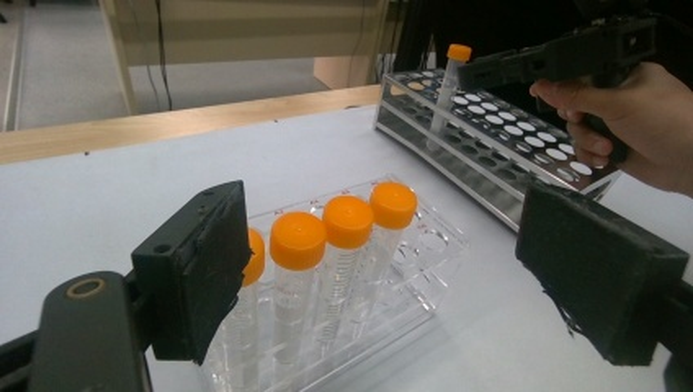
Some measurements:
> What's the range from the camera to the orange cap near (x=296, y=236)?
12.9 centimetres
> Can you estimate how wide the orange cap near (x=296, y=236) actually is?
1.9 centimetres
